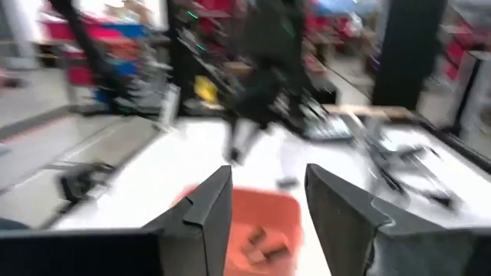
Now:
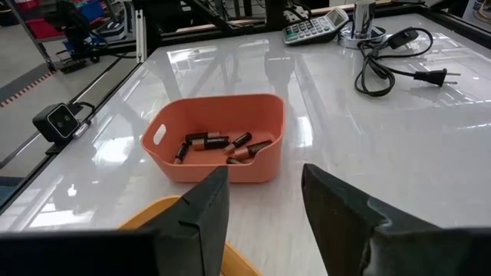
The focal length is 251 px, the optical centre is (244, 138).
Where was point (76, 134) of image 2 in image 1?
[89, 195]
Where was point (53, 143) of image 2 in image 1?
[66, 201]
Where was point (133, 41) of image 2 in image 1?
[162, 108]
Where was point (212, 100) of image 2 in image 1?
[235, 191]
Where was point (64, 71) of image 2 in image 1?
[83, 115]
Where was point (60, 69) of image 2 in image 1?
[81, 112]
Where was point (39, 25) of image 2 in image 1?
[77, 73]
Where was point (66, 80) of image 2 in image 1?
[81, 123]
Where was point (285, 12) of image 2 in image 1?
[300, 106]
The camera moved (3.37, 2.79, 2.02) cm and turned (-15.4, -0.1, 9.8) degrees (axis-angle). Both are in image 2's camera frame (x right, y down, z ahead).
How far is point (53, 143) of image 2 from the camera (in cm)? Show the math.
In image 1: (66, 201)
Lens distortion: small
Corrected for the turn = (66, 201) rotated by (15.4, 0.1, -9.8) degrees = (82, 160)
Shift in x = 82 - 53 = 29 px
Pixels from centre = 82 - 244 = -162 px
Depth = (focal length * move right - pixels from centre * move ahead) / shift = (251 * 3.37 - (-162) * 2.02) / 29 = (845.87 - (-327.24)) / 29 = 1173.11 / 29 = 40.5 cm
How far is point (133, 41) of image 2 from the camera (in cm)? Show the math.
In image 1: (162, 108)
Lens distortion: small
Corrected for the turn = (162, 108) rotated by (15.4, 0.1, -9.8) degrees = (147, 52)
Shift in x = 147 - 133 = 14 px
Pixels from centre = 147 - 244 = -97 px
Depth = (focal length * move right - pixels from centre * move ahead) / shift = (251 * 3.37 - (-97) * 2.02) / 14 = (845.87 - (-195.94)) / 14 = 1041.81 / 14 = 74.4 cm
